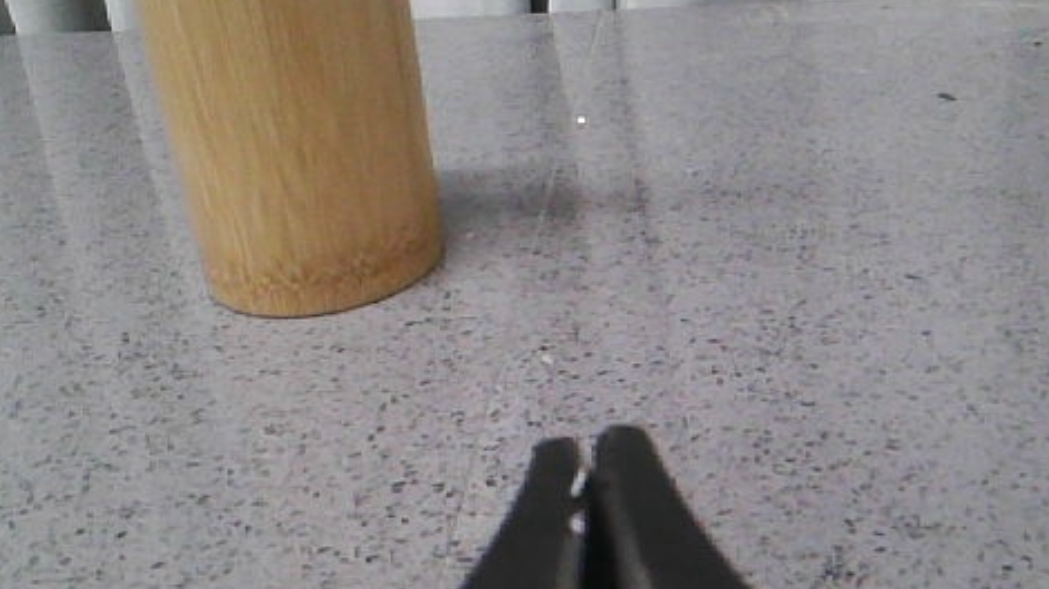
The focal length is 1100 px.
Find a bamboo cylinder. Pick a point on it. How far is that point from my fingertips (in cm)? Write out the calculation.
Where the fingertips would meet: at (612, 516), depth ≈ 11.7 cm
Bamboo cylinder: at (282, 79), depth ≈ 30.5 cm
Forward = object depth - fingertip depth = 30.5 - 11.7 = 18.8 cm
Right of the fingertips ≈ -8.7 cm
Down from the fingertips ≈ -7.0 cm
Total distance = √(forward² + right² + down²) = √(18.8² + (-8.7)² + (-7.0)²) = 21.9 cm
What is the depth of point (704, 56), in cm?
57.0
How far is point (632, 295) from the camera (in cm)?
33.9
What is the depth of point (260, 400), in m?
0.299
